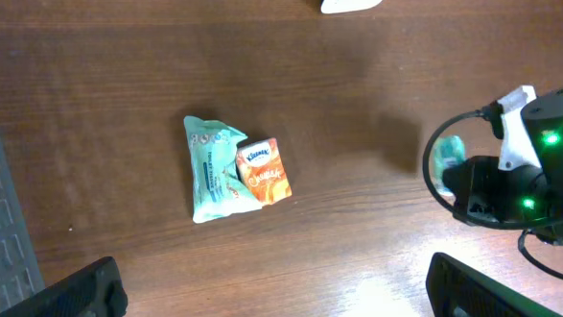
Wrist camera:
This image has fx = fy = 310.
As for pixel (410, 217) and pixel (112, 26), the farther away is pixel (410, 217).
As for pixel (403, 252) and pixel (116, 93), the farther away is pixel (403, 252).
In this image, the depth of pixel (438, 47) is roughly 0.46 m.
